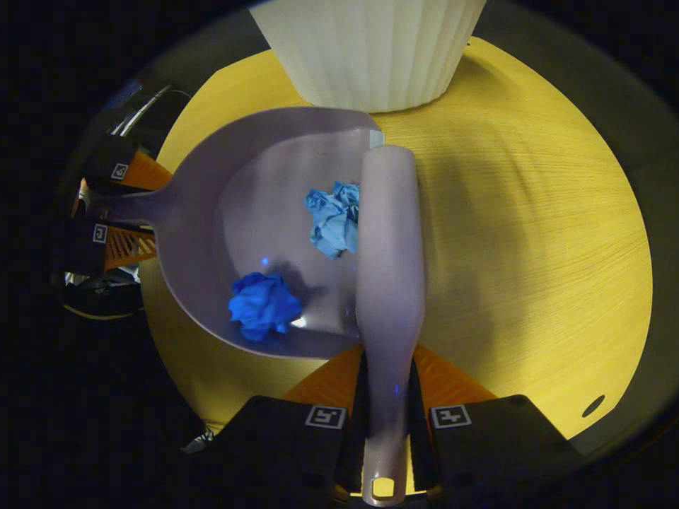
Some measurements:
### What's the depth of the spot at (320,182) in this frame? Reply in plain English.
The estimated depth of the spot at (320,182) from the camera is 20.8 cm.

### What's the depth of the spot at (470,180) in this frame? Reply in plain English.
The estimated depth of the spot at (470,180) from the camera is 18.0 cm.

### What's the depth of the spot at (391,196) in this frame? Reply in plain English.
The estimated depth of the spot at (391,196) from the camera is 12.7 cm.

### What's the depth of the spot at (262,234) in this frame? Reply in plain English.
The estimated depth of the spot at (262,234) from the camera is 21.7 cm.

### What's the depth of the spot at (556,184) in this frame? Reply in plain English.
The estimated depth of the spot at (556,184) from the camera is 15.0 cm.

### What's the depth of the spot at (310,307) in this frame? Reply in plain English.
The estimated depth of the spot at (310,307) from the camera is 19.8 cm.

